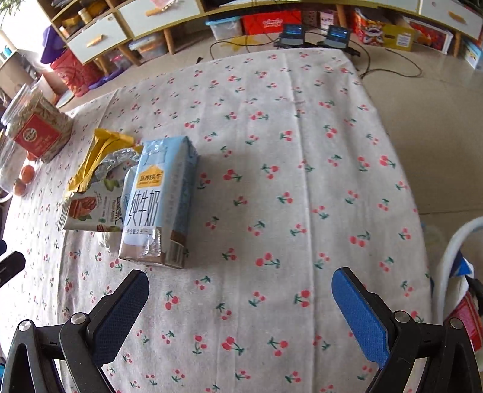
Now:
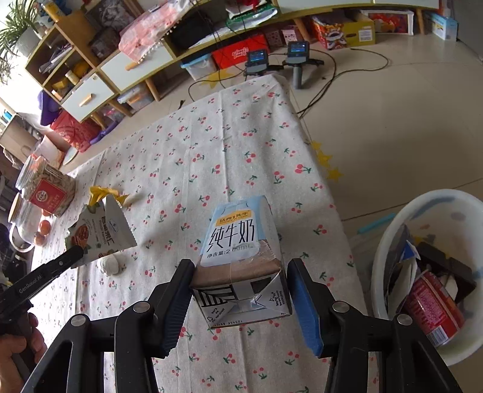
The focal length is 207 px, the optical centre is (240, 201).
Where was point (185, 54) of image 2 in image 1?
[215, 11]
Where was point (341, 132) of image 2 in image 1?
hidden
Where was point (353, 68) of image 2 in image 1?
[386, 68]
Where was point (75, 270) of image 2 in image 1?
[62, 234]
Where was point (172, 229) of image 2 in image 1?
[218, 202]
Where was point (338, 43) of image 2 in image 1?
[375, 40]
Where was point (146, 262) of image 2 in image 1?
hidden
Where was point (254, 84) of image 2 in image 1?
[322, 53]
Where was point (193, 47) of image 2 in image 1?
[225, 6]
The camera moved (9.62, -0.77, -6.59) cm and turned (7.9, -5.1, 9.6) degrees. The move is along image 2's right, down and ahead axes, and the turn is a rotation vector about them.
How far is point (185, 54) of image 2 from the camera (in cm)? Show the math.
Match in image 1: (215, 11)
Lens distortion: too large to triangulate
Estimated depth ≈ 87.7 cm
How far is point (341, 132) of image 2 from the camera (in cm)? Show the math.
Match in image 1: hidden, so can't triangulate
Estimated depth ≈ 57.8 cm
